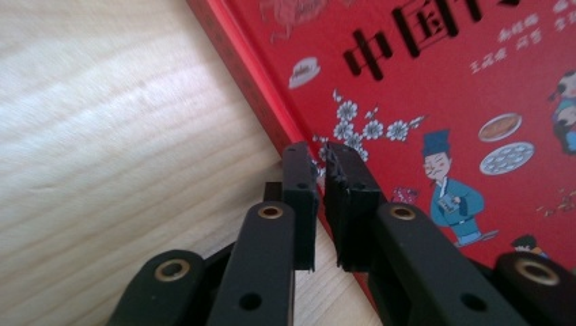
> How far away does point (121, 68) sit from the point where this was shot? [centimeters] Tell me briefly.
Point (121, 68) has a depth from the camera of 8.6 cm.
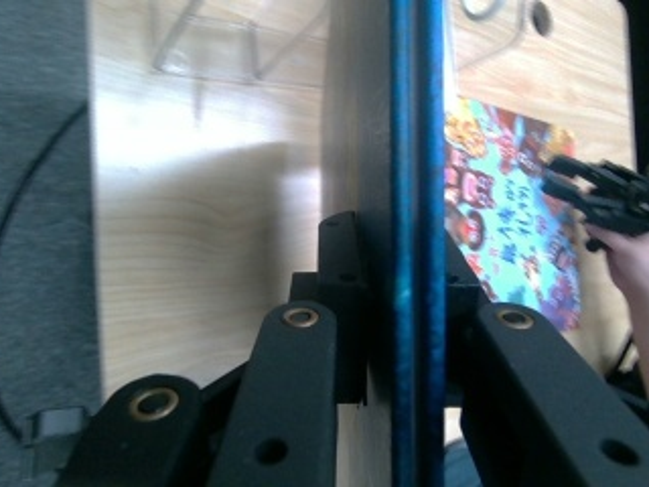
> How far away does point (404, 226) sit from the point where this was shot? [centimeters] Tell me briefly.
Point (404, 226) has a depth from the camera of 7.0 cm.
